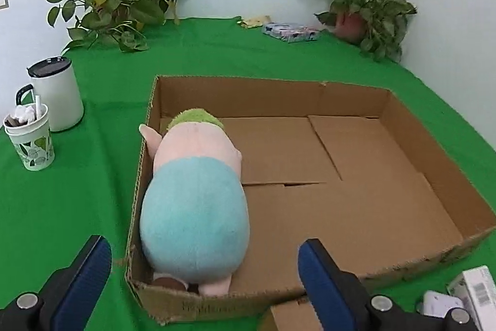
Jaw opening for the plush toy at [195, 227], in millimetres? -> roughly 86 mm
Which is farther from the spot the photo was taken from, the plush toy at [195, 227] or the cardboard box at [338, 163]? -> That would be the cardboard box.
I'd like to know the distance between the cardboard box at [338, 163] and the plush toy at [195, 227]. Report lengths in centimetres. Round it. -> I'd say 31 cm.
